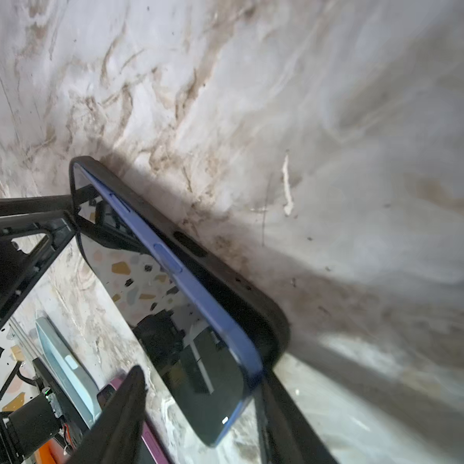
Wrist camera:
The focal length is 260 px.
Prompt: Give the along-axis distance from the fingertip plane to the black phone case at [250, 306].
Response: 1.1 cm

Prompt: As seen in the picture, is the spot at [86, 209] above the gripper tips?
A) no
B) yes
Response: B) yes

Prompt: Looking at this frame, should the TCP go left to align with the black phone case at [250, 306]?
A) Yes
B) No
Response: B) No

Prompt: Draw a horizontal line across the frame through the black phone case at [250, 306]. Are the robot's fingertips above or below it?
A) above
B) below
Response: B) below

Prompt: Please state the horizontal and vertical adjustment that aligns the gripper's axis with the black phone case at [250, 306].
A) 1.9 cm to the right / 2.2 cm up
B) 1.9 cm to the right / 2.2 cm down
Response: A) 1.9 cm to the right / 2.2 cm up

